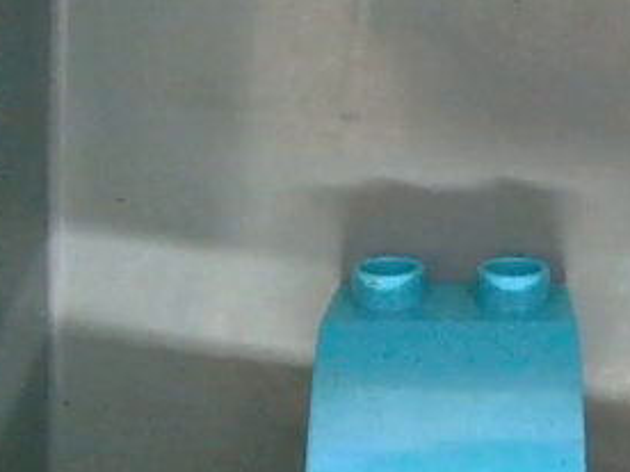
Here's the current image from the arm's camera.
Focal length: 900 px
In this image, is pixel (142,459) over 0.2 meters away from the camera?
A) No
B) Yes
A
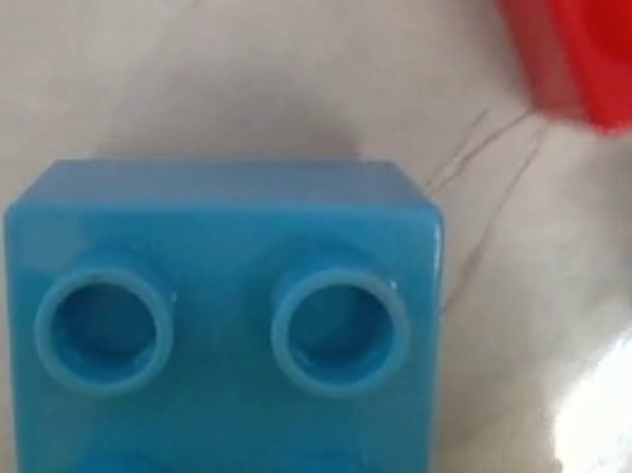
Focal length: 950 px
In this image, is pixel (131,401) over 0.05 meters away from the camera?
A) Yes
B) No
A
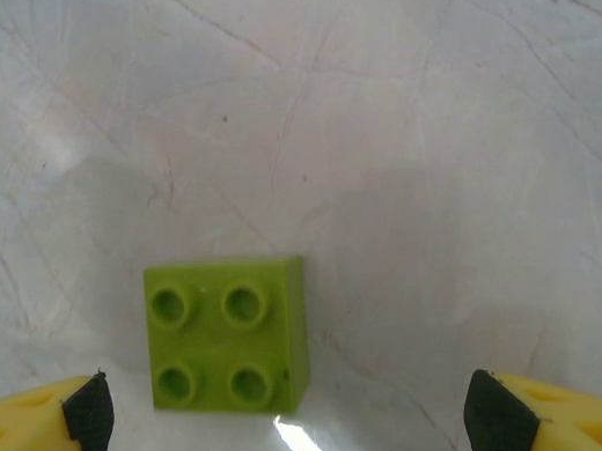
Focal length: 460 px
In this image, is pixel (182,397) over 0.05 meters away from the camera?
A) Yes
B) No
A
